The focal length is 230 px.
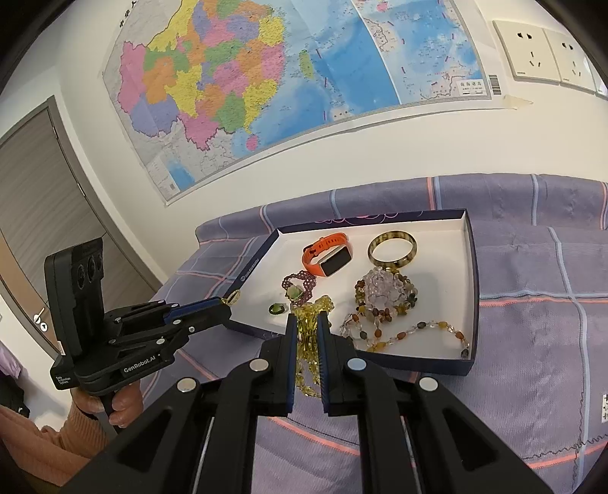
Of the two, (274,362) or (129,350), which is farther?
(129,350)

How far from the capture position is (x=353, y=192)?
36.3 cm

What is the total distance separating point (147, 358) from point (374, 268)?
0.745 feet

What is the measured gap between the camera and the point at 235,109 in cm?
35.2

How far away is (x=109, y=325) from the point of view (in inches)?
5.93

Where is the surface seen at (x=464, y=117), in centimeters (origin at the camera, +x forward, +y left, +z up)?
(20.8, -21.1, 19.2)

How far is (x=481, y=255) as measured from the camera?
7.97 inches

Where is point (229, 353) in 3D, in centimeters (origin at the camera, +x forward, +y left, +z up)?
(26.3, 9.3, -11.3)

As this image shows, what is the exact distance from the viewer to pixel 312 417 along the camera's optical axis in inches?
6.54

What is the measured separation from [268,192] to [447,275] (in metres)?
0.379

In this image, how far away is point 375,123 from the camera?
28.0 cm

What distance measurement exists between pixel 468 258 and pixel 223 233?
1.820ft

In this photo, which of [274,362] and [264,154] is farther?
[264,154]

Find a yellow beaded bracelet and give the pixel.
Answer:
[309,344]

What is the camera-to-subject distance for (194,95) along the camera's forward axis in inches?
13.93

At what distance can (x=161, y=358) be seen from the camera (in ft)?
0.427

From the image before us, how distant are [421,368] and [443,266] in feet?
0.390

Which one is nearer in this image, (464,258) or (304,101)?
(464,258)
